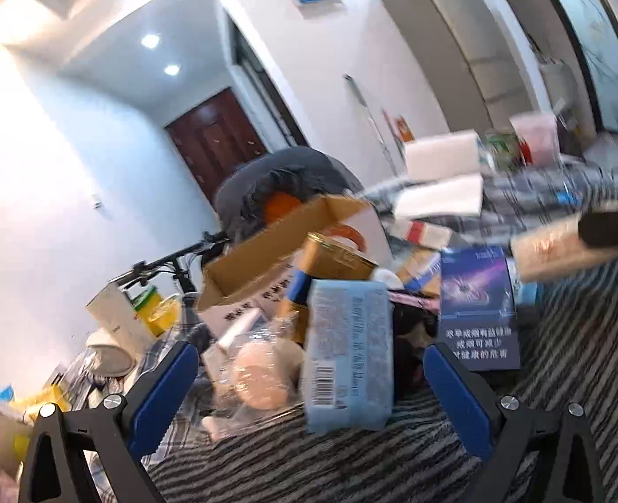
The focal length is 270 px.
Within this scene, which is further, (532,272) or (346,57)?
(346,57)

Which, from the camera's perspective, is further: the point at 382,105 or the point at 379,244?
the point at 382,105

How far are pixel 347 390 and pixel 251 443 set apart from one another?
0.08 metres

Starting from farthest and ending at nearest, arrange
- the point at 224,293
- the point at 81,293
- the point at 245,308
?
the point at 81,293
the point at 224,293
the point at 245,308

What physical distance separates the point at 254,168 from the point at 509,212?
0.77m

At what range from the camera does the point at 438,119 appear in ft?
5.43

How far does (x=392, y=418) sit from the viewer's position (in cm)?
12.2

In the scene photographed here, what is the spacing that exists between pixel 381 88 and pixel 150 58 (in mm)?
2232

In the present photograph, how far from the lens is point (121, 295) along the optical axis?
42.8cm

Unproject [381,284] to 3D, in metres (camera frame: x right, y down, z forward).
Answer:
(0.041, 0.019, 0.152)

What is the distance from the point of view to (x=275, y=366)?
163mm

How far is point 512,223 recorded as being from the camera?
0.26m

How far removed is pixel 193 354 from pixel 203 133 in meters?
4.36

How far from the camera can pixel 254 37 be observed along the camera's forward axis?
1.35 m

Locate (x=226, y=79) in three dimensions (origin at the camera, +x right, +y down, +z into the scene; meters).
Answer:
(-1.282, -2.678, 3.500)

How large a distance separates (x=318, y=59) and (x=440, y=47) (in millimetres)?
780

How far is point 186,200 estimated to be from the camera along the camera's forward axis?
9.582ft

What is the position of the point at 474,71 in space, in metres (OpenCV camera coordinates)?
(0.946, -1.054, 1.106)

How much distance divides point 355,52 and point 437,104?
692 mm

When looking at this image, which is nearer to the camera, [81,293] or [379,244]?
[379,244]

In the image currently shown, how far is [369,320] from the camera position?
0.14 m

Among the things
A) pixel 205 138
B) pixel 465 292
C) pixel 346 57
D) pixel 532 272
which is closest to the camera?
pixel 532 272

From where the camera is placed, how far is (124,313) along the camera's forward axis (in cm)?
41.7
